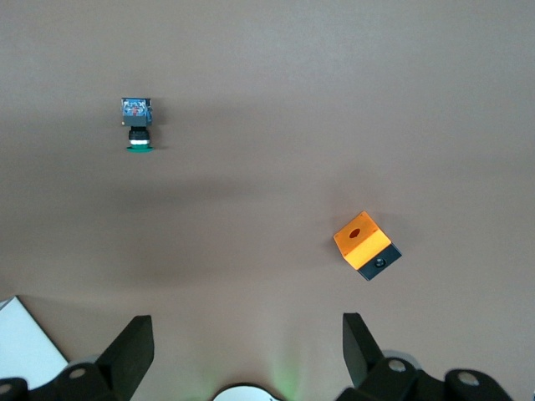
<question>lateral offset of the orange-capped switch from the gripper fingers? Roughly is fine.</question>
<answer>16 cm to the right.</answer>
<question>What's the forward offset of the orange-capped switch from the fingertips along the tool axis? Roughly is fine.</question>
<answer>About 33 cm.</answer>
